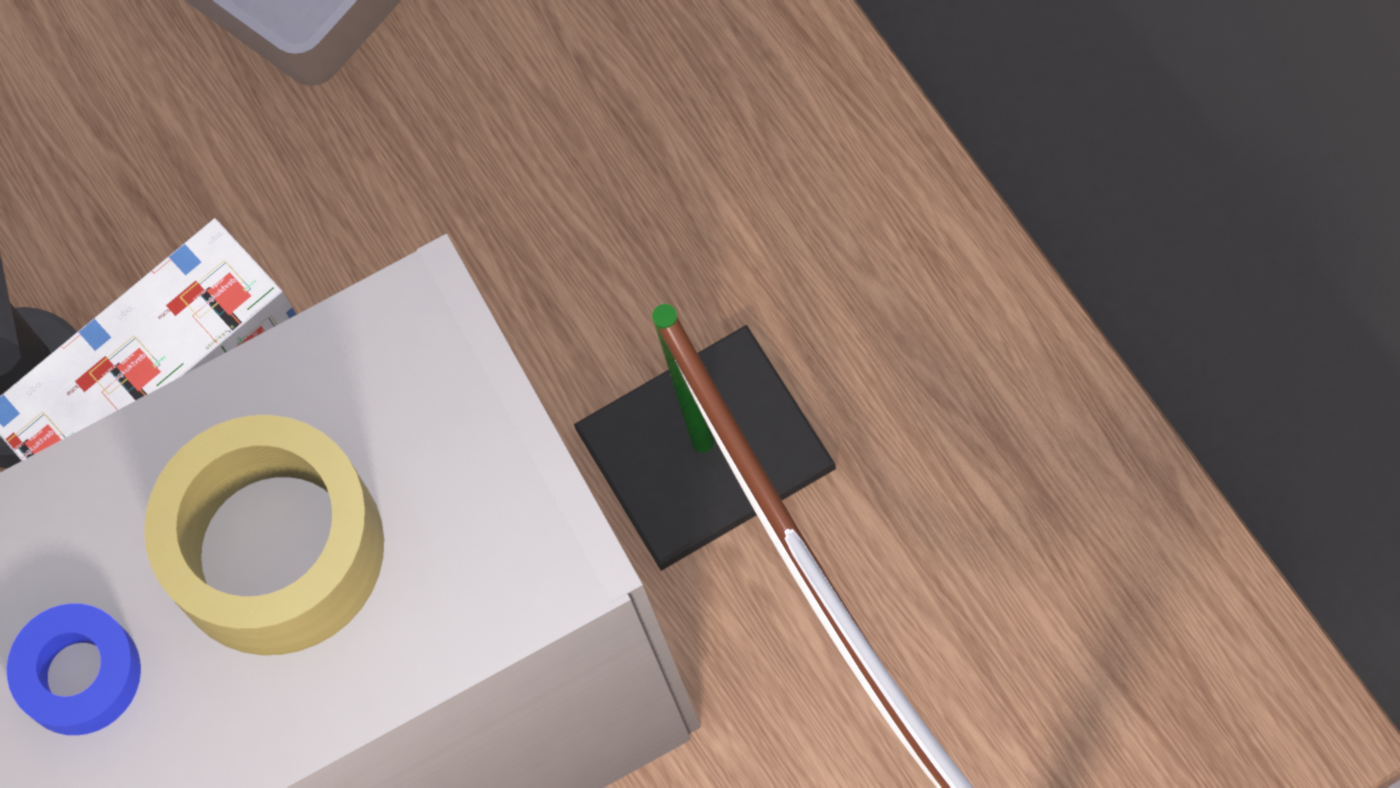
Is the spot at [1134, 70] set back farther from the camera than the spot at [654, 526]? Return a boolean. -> True
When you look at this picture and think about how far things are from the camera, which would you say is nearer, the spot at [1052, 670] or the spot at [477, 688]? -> The spot at [477, 688].
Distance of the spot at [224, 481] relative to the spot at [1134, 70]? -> About 86 cm.
